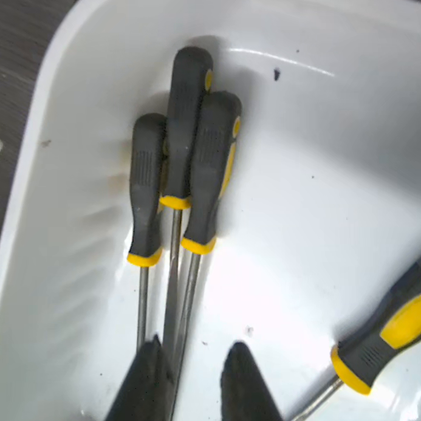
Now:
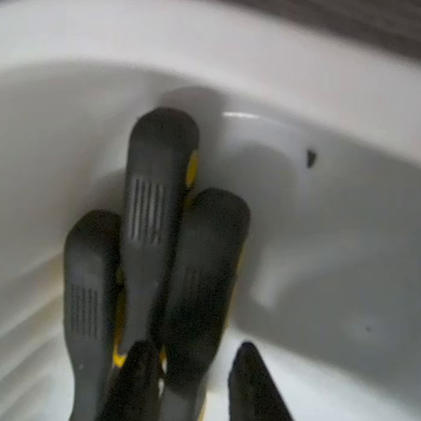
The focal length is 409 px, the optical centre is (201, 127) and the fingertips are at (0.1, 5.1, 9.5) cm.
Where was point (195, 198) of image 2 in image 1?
[209, 96]
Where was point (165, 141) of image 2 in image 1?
[194, 59]
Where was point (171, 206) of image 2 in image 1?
[196, 99]
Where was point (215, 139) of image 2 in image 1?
[222, 65]
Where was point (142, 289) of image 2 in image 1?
[177, 149]
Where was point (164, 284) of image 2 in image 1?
[191, 147]
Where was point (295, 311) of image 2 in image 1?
[269, 173]
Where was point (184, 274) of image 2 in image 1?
[204, 136]
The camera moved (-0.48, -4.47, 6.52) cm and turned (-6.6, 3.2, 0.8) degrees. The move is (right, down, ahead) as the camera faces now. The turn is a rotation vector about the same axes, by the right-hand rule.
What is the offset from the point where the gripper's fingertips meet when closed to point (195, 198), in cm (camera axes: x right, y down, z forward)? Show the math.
In image 1: (209, 96)
Lens distortion: small
Corrected for the turn = (209, 96) rotated by (6.6, -3.2, -0.8) degrees = (185, 48)
Parallax in y = 48 − 198 = -150 px
Pixels from centre = 48 − 127 = -79 px
Depth = (focal length × move down − pixels from centre × move ahead) / parallax = (409 × (-4.47) − (-79) × 6.52) / (-150) = (-1828.23 − (-515.08)) / (-150) = -1313.15 / (-150) = 8.8 cm
Right of the camera = (x − centre x) × depth / focal length = (195 − 201) × 8.8 / 409 = -0.1 cm
Down from the camera = (y − centre y) × depth / focal length = (198 − 127) × 8.8 / 409 = 1.5 cm
Offset = (right, down, depth) − fingertips = (-0.1, 1.5, 8.8) − (0.1, 5.1, 9.5) = (-0.2, -3.6, -0.7) cm
Between the fingers? no
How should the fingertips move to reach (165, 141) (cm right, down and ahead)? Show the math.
In image 1: (194, 59)
Lens distortion: small
Corrected for the turn = (194, 59) rotated by (6.6, -3.2, -0.8) degrees = (169, 9)
Parallax in y = 9 − 141 = -132 px
Pixels from centre = 9 − 127 = -118 px
Depth = (focal length × move down − pixels from centre × move ahead) / parallax = (409 × (-4.47) − (-118) × 6.52) / (-132) = (-1828.23 − (-769.36)) / (-132) = -1058.87 / (-132) = 8.0 cm
Right of the camera = (x − centre x) × depth / focal length = (165 − 201) × 8.0 / 409 = -0.7 cm
Down from the camera = (y − centre y) × depth / focal length = (141 − 127) × 8.0 / 409 = 0.3 cm
Offset = (right, down, depth) − fingertips = (-0.7, 0.3, 8.0) − (0.1, 5.1, 9.5) = (-0.8, -4.8, -1.5) cm
Between the fingers? no
